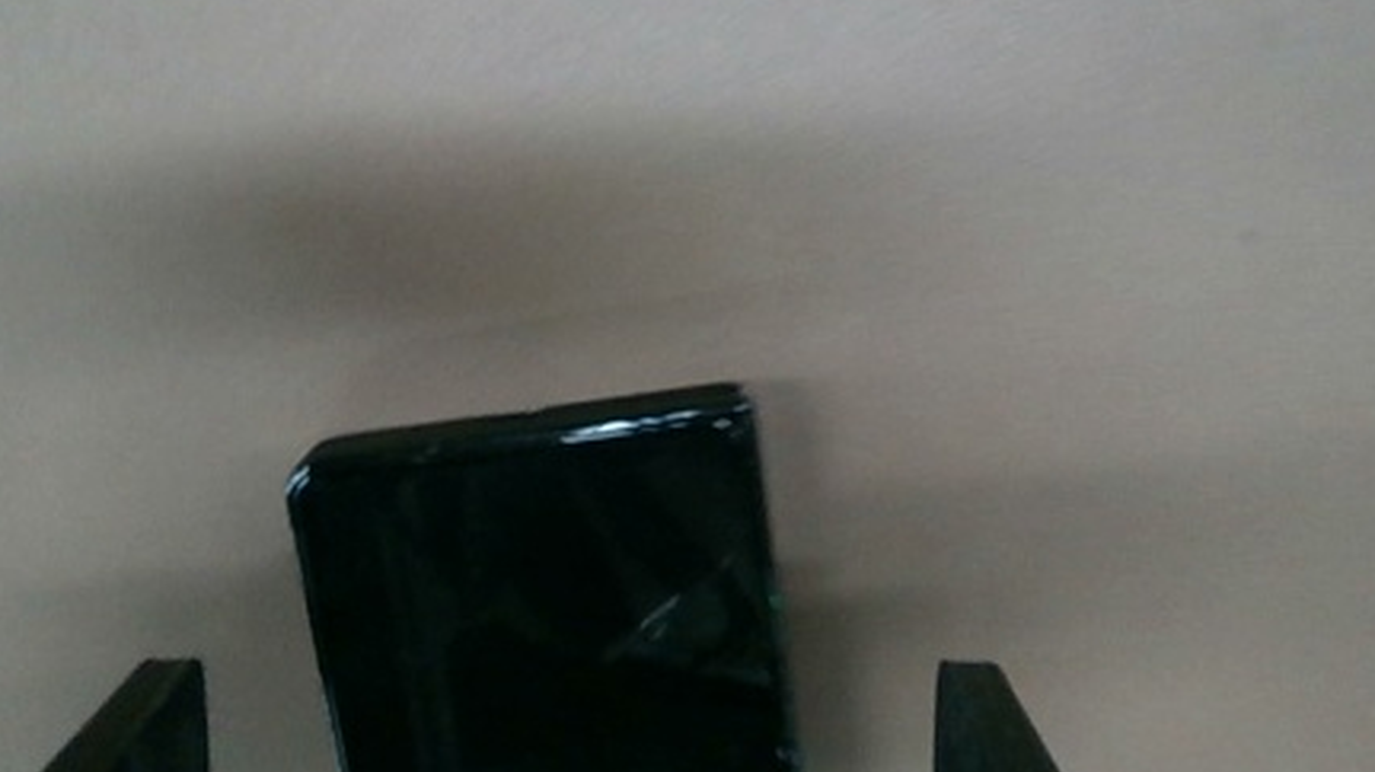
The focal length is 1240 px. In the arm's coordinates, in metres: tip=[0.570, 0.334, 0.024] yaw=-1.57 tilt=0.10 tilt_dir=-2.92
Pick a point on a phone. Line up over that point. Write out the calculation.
Phone: at (547, 674)
Where the gripper would land: (580, 603)
Gap right in the image ≈ -0.006 m
Gap up in the image ≈ -0.012 m
Image right, in the arm's axes = (cos(yaw), sin(yaw)) = (cos(-1.57), sin(-1.57)) = (0.001, -1.000)
Image up, in the arm's axes = (-sin(yaw), cos(yaw)) = (1.000, 0.001)
Move = gap right × image right + gap up × image up = -0.006 × (0.001, -1.000) + (-0.012) × (1.000, 0.001) = (-0.012, 0.006) m
Target = tip + move = (0.570, 0.334) + (-0.012, 0.006) = (0.558, 0.340) m
Distance to move = √((-0.012)² + 0.006²) = 0.013 m
Lined up already (within 0.02 m)? 0.013 < 0.02, so yes
